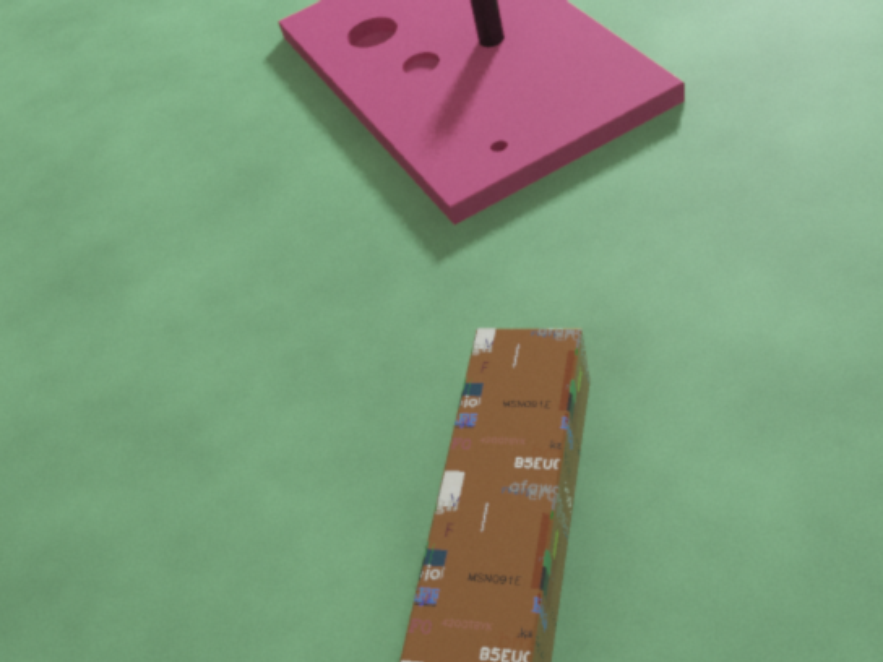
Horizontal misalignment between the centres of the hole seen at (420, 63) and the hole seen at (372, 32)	4.0 centimeters
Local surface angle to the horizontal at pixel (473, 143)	0°
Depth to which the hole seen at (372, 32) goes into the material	0.8 centimeters
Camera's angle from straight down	44°
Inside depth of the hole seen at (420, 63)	0.3 centimeters
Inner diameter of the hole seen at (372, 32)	2.4 centimeters
